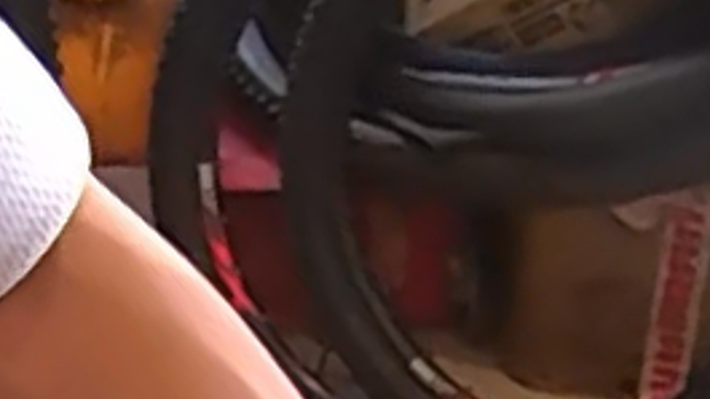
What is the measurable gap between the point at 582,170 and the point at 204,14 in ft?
1.354

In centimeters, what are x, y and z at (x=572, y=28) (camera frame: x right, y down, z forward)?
(20.8, -16.4, 146.0)

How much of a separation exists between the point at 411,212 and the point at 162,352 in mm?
1124

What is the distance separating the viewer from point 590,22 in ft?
4.777

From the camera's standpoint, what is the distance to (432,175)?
4.924ft

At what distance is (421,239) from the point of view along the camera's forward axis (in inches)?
60.33

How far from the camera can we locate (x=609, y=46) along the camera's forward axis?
4.774 feet

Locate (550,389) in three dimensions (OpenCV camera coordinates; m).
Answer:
(0.199, 0.194, 1.557)

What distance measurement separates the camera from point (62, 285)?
0.403 metres

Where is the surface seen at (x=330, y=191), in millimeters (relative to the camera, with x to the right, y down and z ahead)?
(-24, -8, 1495)

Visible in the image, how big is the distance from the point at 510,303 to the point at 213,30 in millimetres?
410

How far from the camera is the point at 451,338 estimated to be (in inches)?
61.71

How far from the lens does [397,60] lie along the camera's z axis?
4.882 ft

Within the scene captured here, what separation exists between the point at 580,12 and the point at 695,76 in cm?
12.3

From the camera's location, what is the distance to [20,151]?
38.4cm

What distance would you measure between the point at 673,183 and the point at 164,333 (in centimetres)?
109.7

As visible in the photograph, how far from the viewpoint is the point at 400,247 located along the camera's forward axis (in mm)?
1540
